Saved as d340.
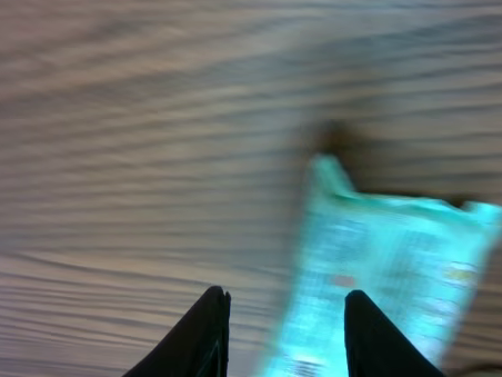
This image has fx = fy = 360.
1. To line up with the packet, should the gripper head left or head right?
Right
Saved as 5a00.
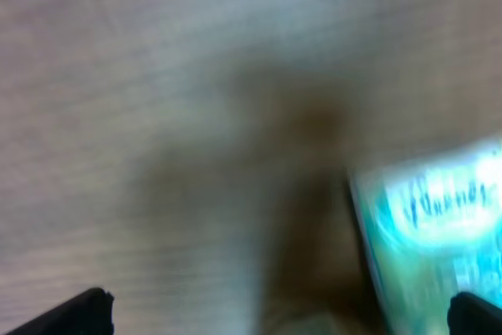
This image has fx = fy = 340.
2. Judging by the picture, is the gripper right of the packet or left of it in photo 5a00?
Left
